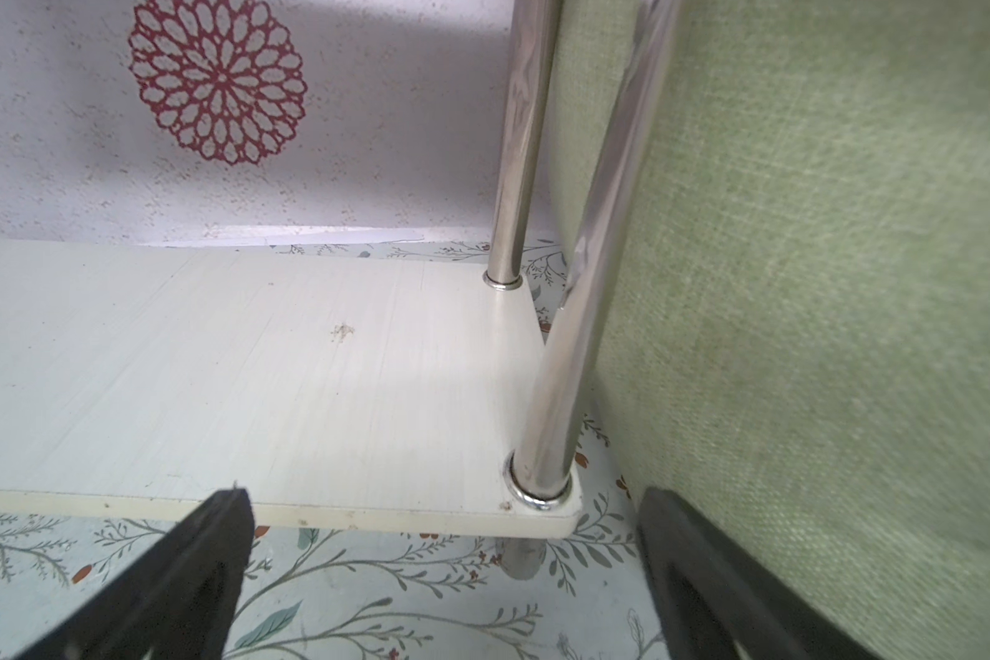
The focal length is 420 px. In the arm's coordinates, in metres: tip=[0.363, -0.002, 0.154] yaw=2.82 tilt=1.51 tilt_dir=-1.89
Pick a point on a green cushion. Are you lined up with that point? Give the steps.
Green cushion: at (854, 234)
Spot straight below the gripper: below the image
Gap right in the image: about 0.085 m
Gap up in the image: about 0.024 m
Image right, in the arm's axes = (cos(yaw), sin(yaw)) = (cos(2.82), sin(2.82)) = (-0.949, 0.316)
Image up, in the arm's axes = (-sin(yaw), cos(yaw)) = (-0.316, -0.949)
Move = gap right * image right + gap up * image up = 0.085 * (-0.949, 0.316) + 0.024 * (-0.316, -0.949) = (-0.088, 0.004) m
Goal = tip + move = (0.363, -0.002) + (-0.088, 0.004) = (0.275, 0.002) m
Length of the move = sqrt((-0.088)^2 + 0.004^2) = 0.088 m
Lined up (within 0.02 m)? 0.088 >= 0.02, so no
